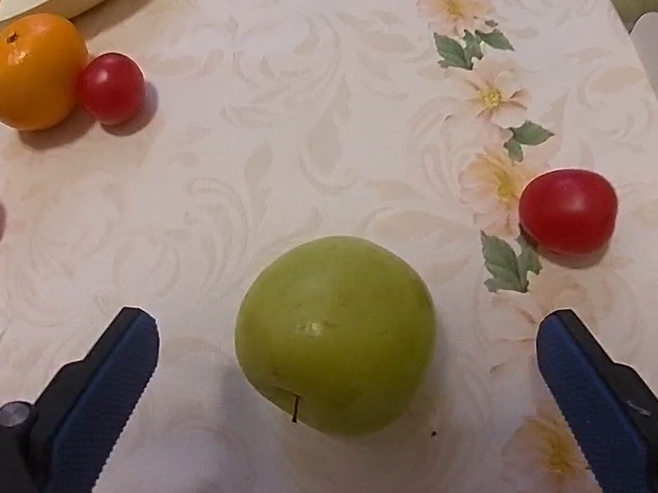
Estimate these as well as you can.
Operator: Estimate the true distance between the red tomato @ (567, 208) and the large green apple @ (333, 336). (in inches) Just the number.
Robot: 3.5
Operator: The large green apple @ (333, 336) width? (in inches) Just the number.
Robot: 2.0
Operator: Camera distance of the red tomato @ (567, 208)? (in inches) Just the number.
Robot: 5.6
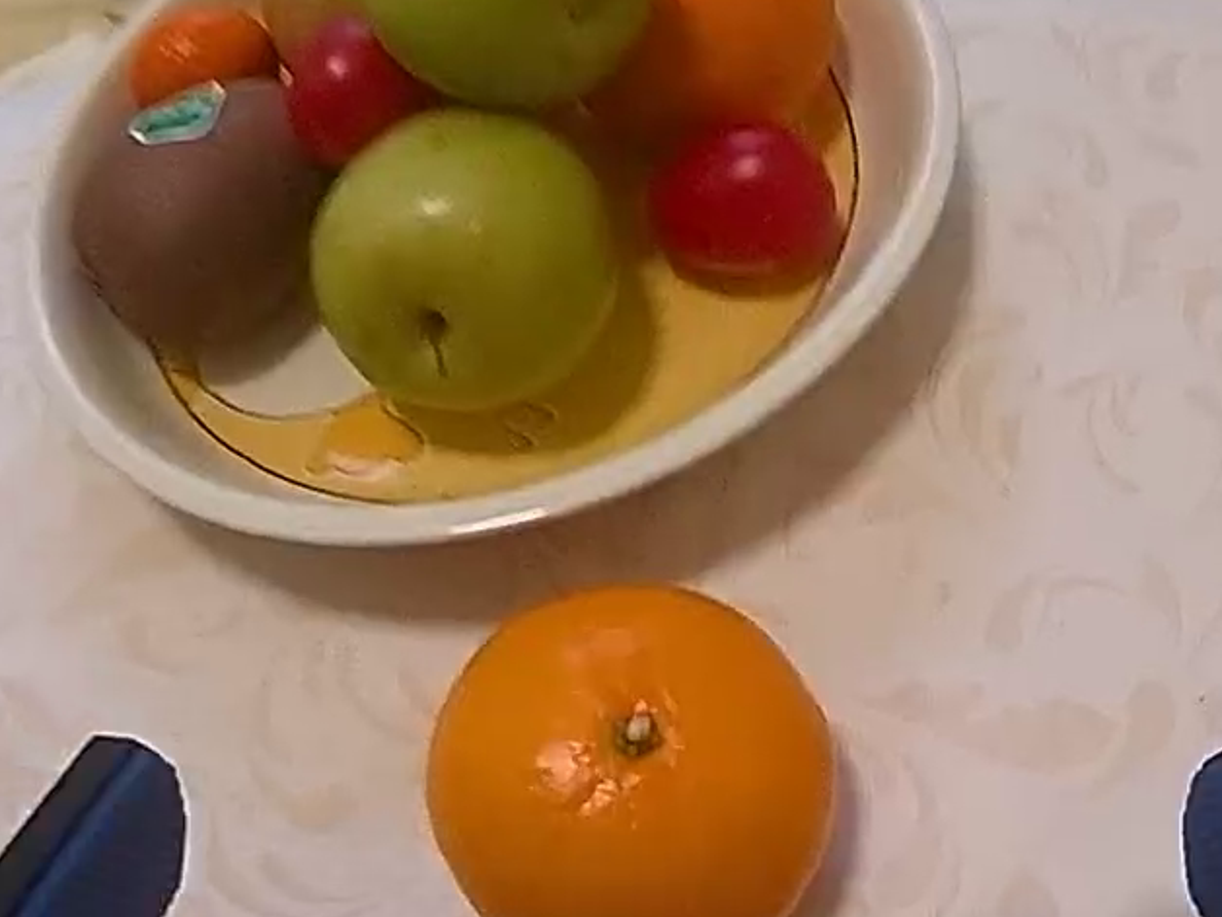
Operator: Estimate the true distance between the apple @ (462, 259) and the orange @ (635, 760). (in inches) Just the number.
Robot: 3.5
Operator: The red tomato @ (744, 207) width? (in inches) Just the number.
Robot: 1.4
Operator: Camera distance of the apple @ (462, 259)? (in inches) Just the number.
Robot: 7.6
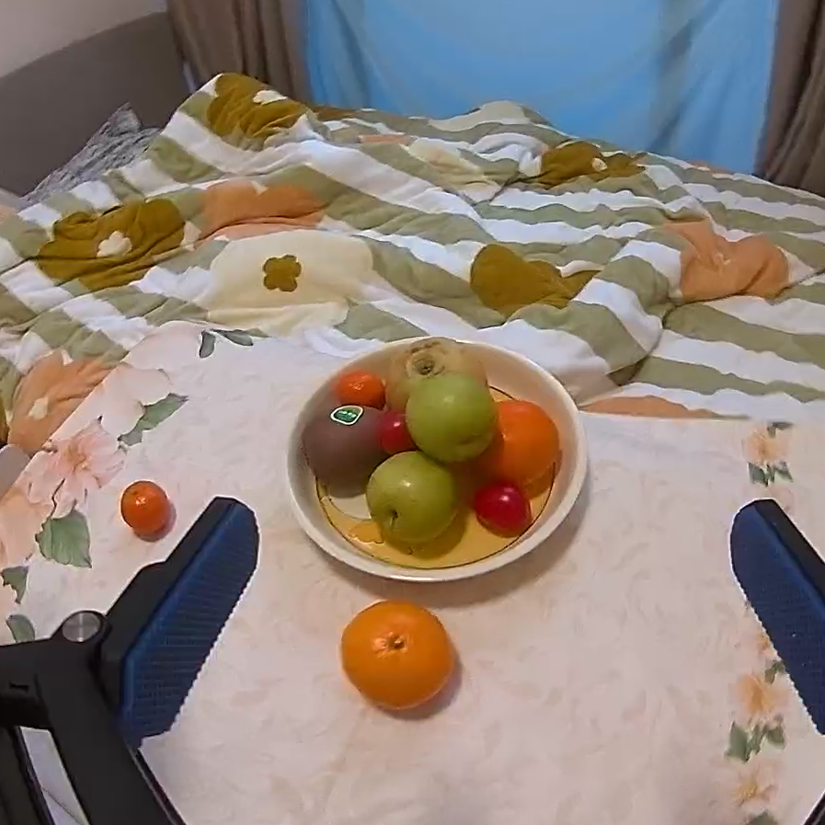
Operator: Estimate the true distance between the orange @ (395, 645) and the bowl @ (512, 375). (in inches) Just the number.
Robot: 8.8
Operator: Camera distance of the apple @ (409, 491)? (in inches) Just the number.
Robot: 12.2
